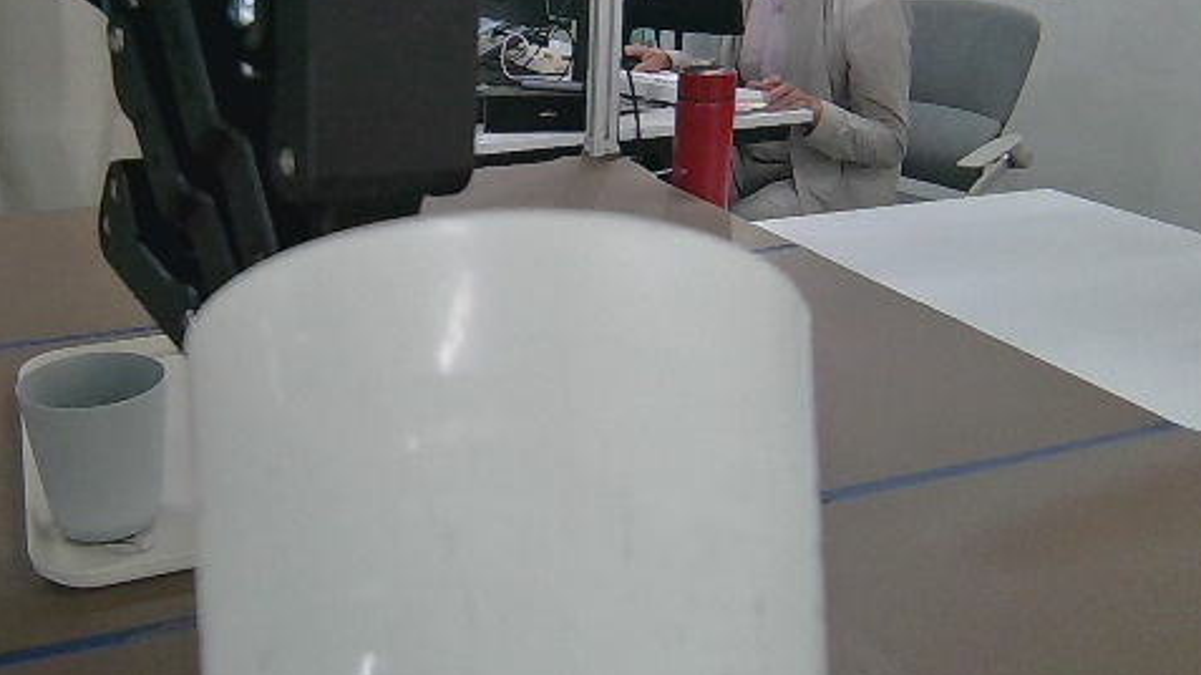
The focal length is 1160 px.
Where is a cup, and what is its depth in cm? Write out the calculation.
Pixel: (89, 406)
Opposite edges: (90, 351), (90, 542)
Apparent size = 542 - 351 = 191 px
Actual size ~ 10.2 cm
Distance from the camera = focal length * actual size / apparent size = 1160 * 10.2 / 191 = 61.9 cm
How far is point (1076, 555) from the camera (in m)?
0.588
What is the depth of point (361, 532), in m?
0.123
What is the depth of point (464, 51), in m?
0.181
